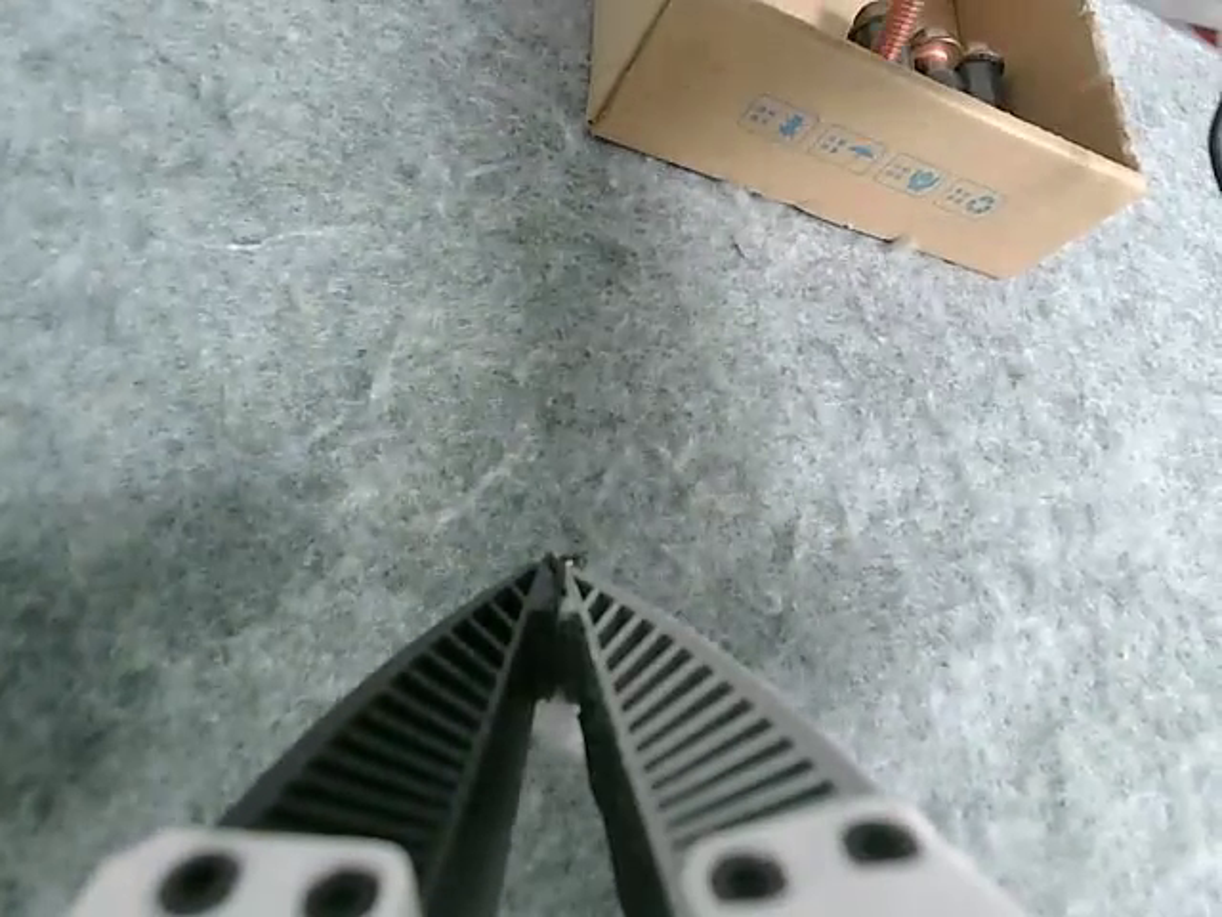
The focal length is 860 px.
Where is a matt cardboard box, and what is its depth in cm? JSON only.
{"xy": [753, 94], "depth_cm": 22.1}
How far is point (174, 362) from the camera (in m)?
0.169
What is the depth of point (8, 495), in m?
0.149
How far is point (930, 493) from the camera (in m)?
0.238
